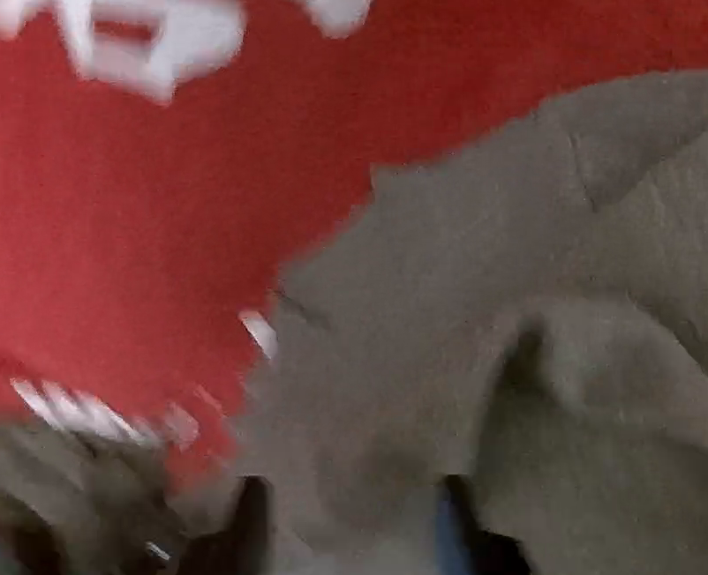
(1) closest to cam between the spot at [180, 11] and the spot at [229, 92]?
Solution: The spot at [180, 11]
(2) Which of the spot at [158, 2] or the spot at [284, 309] is the shorter distance from the camera?
Solution: The spot at [158, 2]
(3) I'm trying to figure out how much farther back the spot at [257, 72] is than the spot at [576, 58]. Any idea? (in centimetres) Roughly is fine.
Solution: Approx. 3 centimetres
(4) Distance from camera to the spot at [306, 210]: does it exceed 50 centimetres?
Solution: No
